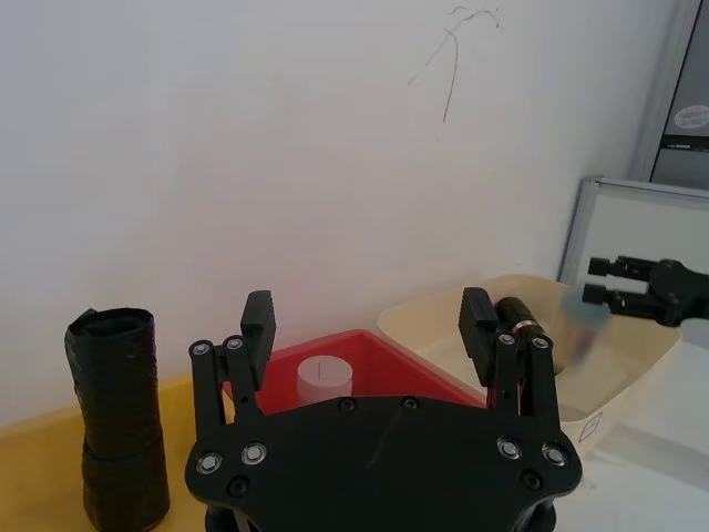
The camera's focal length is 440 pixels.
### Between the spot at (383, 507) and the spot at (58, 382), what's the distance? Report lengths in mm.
354

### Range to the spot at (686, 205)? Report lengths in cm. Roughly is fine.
75

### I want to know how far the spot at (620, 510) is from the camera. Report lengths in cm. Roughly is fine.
41

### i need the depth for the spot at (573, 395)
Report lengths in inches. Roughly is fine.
23

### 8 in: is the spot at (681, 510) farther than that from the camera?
Yes

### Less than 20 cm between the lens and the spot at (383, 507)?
Yes

